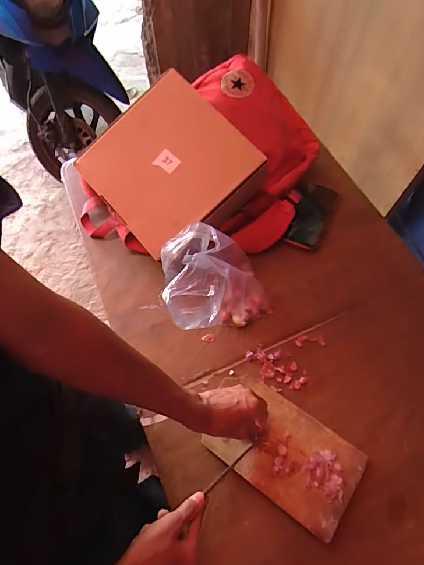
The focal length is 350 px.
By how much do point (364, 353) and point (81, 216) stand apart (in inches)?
25.04

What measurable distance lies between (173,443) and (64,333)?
34.7 centimetres

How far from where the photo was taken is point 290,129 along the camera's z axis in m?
0.732

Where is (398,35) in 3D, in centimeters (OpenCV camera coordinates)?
(44.0, -58.5, 82.9)

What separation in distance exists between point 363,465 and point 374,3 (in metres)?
0.991

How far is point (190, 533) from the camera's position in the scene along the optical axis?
42.8cm

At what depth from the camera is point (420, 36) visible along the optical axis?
2.612 feet

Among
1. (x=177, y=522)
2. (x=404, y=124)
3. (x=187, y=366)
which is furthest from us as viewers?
(x=404, y=124)

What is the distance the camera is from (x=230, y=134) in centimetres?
61.7

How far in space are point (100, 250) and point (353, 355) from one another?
539mm

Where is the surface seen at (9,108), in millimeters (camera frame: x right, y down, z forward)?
(-1138, -975, 1965)

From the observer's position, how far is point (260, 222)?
0.699 metres

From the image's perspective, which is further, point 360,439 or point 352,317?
point 352,317

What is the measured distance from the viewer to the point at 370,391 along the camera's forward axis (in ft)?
1.967

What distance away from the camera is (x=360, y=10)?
2.910ft

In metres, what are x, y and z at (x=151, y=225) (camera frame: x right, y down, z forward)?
(-0.108, -0.101, 0.622)

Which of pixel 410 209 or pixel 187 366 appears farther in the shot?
pixel 410 209

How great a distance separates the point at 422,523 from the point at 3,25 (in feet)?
5.807

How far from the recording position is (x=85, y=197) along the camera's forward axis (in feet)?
2.554

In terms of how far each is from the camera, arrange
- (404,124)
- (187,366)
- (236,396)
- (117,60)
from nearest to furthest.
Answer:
(236,396)
(187,366)
(404,124)
(117,60)

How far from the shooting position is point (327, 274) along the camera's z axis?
2.269 ft

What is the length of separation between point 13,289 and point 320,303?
0.536 m

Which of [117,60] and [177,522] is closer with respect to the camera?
[177,522]
